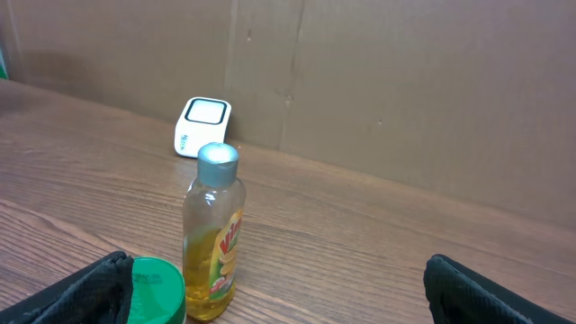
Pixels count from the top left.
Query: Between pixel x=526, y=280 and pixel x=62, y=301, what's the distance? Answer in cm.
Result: 52.6
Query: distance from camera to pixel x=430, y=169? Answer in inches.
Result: 23.2
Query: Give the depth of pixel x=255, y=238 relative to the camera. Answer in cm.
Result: 38.6
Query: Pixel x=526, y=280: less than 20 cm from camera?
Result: No
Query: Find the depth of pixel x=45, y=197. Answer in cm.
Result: 38.6
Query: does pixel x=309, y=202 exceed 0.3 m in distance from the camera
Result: Yes
